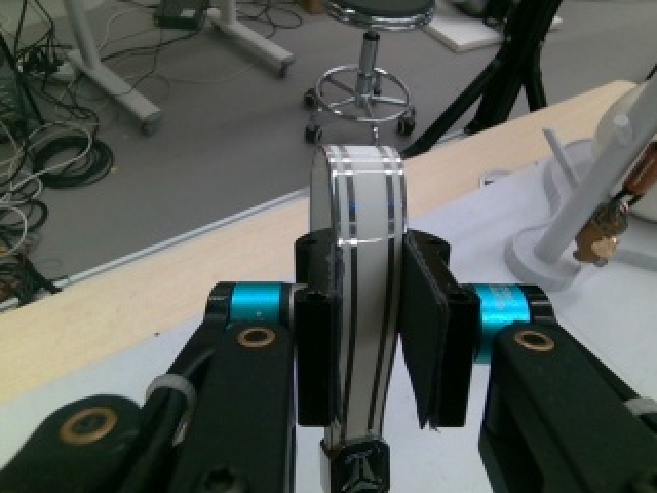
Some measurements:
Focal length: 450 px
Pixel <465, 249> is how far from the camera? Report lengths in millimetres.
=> 383 millimetres, roughly.
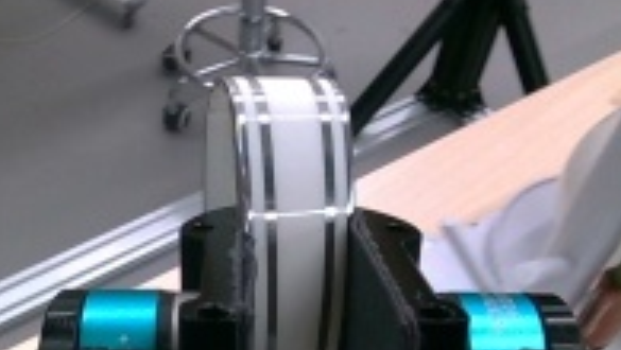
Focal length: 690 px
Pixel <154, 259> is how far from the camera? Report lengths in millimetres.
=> 1183 millimetres, roughly.
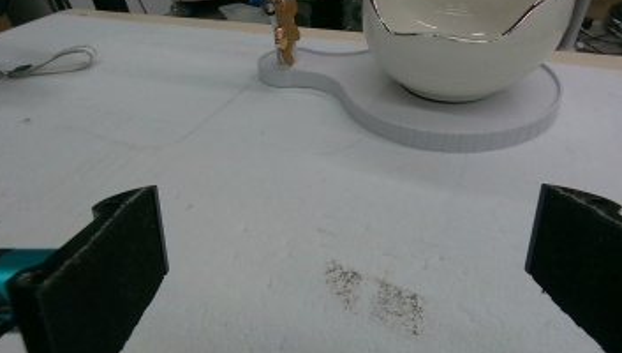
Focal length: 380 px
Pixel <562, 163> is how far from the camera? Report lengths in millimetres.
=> 245 millimetres, roughly.
